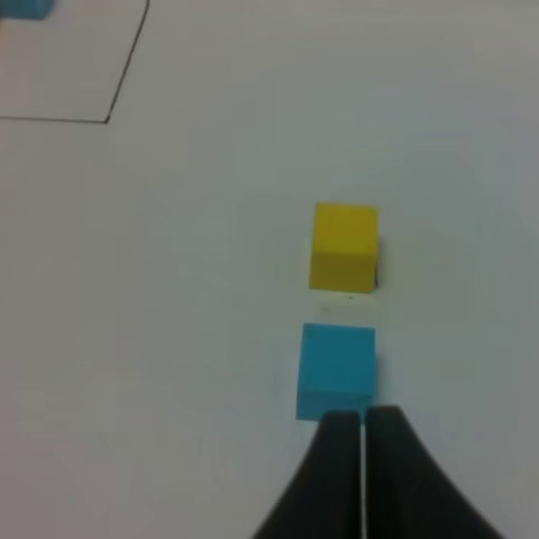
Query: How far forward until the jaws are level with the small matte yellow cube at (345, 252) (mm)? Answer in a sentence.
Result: The axial distance from the jaws to the small matte yellow cube at (345, 252) is 276mm.
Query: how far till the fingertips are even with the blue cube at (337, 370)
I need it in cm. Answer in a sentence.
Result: Along the tool axis, the blue cube at (337, 370) sits beyond the tool tip by 20.8cm.
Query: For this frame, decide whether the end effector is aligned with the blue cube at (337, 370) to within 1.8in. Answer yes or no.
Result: No.
